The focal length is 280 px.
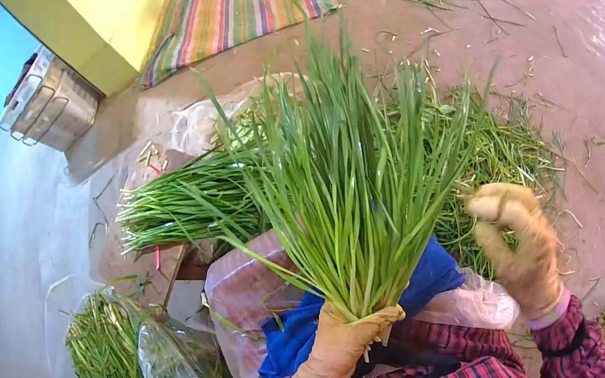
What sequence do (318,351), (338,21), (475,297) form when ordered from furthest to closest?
(338,21) → (475,297) → (318,351)

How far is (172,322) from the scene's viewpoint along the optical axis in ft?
2.116

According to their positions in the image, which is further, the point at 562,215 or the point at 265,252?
the point at 562,215

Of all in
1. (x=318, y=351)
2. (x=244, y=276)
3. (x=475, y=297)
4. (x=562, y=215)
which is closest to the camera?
(x=318, y=351)

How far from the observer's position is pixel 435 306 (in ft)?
0.980

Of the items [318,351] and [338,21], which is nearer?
[318,351]

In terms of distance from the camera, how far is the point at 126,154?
112.0 centimetres

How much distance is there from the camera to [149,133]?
112.5cm

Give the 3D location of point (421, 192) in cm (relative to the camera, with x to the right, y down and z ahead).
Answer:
(11.5, 0.2, 25.9)

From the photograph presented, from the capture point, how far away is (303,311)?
363 millimetres

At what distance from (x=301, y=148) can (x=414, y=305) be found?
0.233 m

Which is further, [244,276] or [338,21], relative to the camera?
[338,21]

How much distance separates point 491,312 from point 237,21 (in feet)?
4.766

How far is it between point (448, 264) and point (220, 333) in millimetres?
361

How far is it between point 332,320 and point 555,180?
0.925m

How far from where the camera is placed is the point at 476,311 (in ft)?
0.937

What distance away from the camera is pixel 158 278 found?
1.939 ft

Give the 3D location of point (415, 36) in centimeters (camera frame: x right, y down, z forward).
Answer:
(42.8, -62.5, 95.9)

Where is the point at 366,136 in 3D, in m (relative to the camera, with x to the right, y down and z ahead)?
(0.069, -0.057, 0.300)

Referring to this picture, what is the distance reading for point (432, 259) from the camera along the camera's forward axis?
1.087 ft

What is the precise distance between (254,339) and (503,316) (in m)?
0.367

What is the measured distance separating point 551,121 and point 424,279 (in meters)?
0.955

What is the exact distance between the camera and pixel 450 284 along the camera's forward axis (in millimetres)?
310
